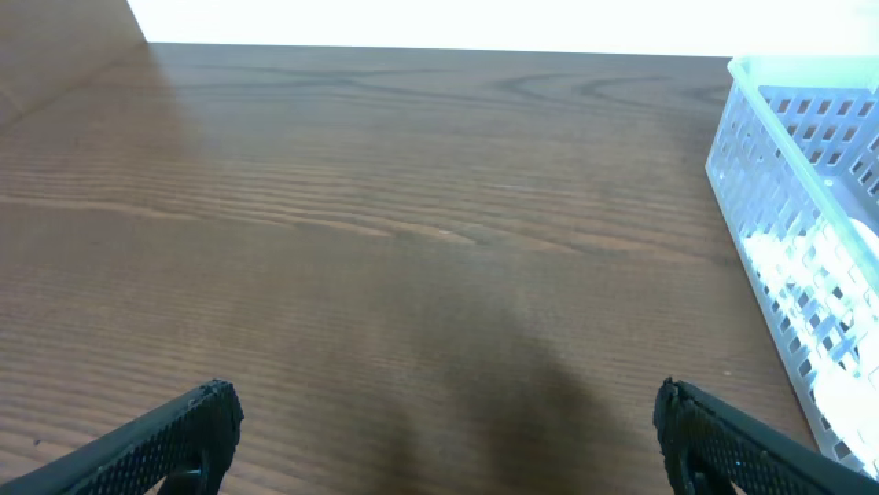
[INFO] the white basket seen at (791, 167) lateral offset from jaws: right: 18.4 cm
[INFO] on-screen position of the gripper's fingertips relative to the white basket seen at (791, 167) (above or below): below
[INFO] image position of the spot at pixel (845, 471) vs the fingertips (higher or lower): lower
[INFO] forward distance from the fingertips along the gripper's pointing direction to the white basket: 15.7 cm
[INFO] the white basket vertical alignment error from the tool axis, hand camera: up: 0.8 cm
